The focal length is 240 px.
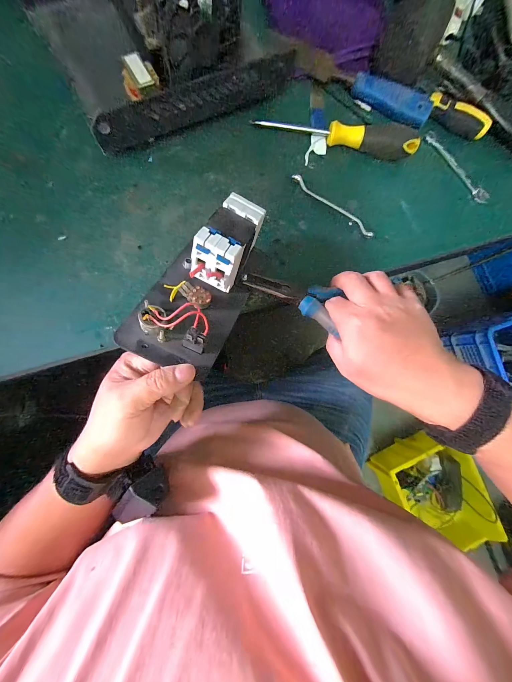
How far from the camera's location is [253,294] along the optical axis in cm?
27.7

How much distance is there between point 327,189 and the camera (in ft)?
0.995

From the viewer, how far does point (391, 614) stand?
149mm

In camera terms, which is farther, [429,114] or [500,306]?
[500,306]

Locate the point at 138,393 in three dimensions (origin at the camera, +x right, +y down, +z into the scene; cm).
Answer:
(-11.3, 5.1, 23.0)

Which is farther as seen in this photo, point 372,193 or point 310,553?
point 372,193

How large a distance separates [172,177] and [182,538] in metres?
0.366

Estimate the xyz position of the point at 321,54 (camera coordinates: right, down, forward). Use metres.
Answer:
(0.081, -0.357, 0.300)

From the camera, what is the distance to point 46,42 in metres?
0.267

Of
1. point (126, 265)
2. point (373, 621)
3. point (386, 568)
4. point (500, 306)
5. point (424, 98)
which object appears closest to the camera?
point (373, 621)

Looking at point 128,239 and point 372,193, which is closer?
point 128,239

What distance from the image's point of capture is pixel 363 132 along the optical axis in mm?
290

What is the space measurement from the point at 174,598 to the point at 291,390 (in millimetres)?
363

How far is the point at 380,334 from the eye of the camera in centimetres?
19.1

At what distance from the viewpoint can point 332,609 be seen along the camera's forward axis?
0.480 feet

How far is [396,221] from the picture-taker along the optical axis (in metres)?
0.310

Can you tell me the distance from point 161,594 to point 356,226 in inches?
15.41

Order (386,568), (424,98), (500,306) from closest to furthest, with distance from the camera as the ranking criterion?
(386,568)
(424,98)
(500,306)

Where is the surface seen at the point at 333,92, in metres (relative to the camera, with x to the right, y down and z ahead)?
(0.100, -0.322, 0.311)

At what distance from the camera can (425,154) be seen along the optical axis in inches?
12.85

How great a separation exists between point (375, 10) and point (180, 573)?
607 millimetres

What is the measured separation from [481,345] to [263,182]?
1057 millimetres

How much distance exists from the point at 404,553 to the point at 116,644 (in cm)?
19.6
